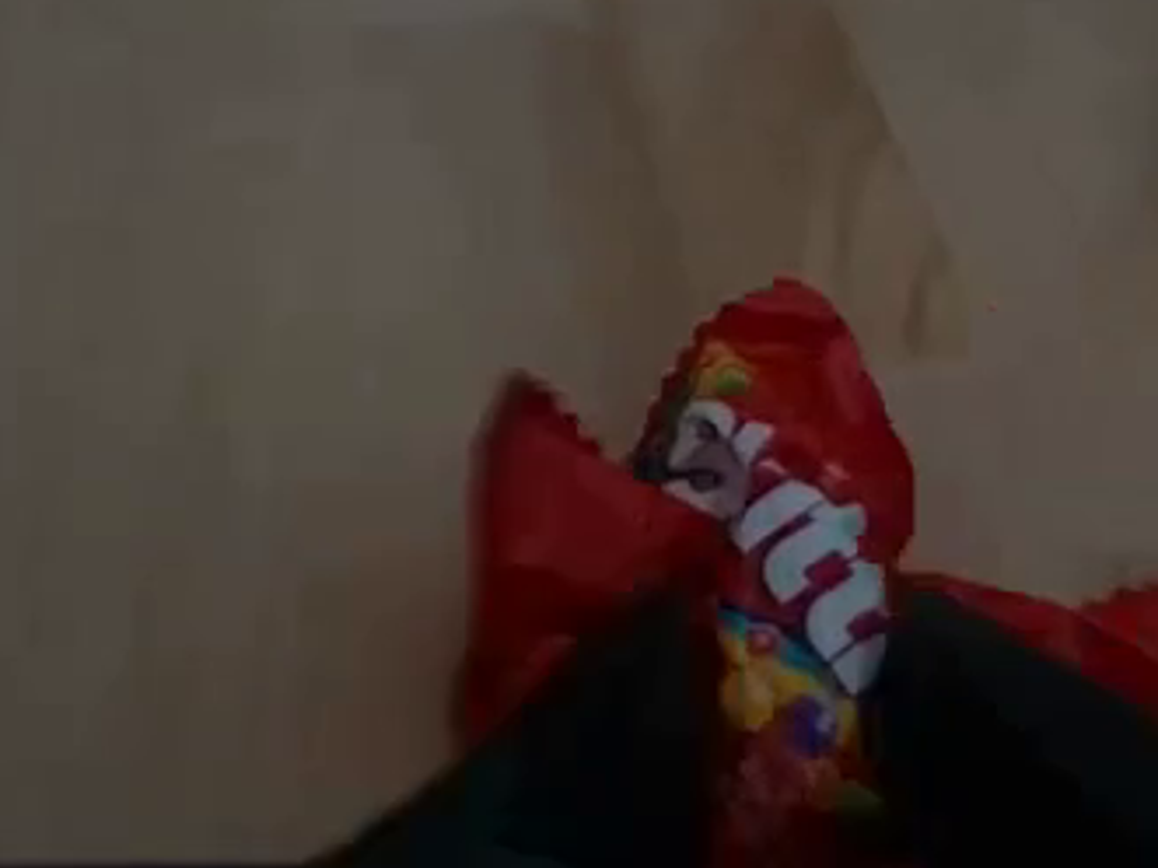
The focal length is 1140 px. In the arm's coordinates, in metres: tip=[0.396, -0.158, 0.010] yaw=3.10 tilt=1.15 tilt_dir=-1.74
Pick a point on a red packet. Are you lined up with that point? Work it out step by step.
Red packet: at (774, 523)
Going straight down, the gripper lands at: (802, 646)
Gap right in the picture ≈ -0.006 m
Gap up in the picture ≈ 0.006 m
Picture right, in the arm's axes = (cos(yaw), sin(yaw)) = (cos(3.10), sin(3.10)) = (-0.999, 0.042)
Picture up, in the arm's axes = (-sin(yaw), cos(yaw)) = (-0.042, -0.999)
Move = gap right × picture right + gap up × picture up = -0.006 × (-0.999, 0.042) + 0.006 × (-0.042, -0.999) = (0.006, -0.006) m
New position = tip + move = (0.396, -0.158) + (0.006, -0.006) = (0.402, -0.164) m
Length of the move = √(0.006² + (-0.006)²) = 0.008 m
Lined up (within 0.02 m)? 0.008 < 0.02, so yes
